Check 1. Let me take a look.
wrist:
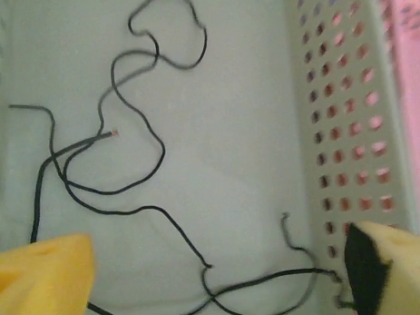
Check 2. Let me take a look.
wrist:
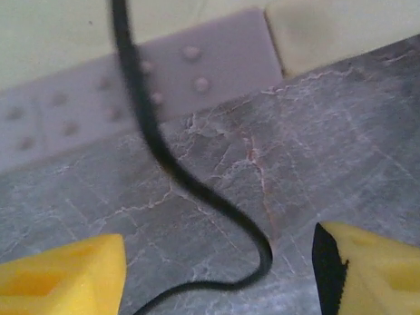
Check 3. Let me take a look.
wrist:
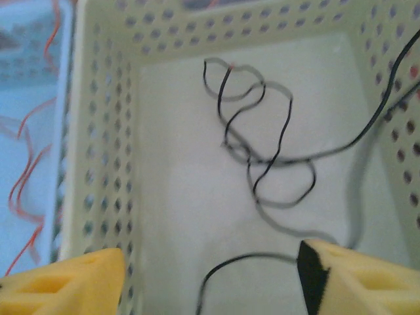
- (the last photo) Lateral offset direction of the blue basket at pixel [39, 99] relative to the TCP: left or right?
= left
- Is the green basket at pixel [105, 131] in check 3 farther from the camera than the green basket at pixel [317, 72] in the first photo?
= no
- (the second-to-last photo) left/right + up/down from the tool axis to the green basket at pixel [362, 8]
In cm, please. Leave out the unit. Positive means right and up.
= (1.9, 6.3)
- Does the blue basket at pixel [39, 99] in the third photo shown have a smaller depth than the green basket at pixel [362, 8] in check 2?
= no
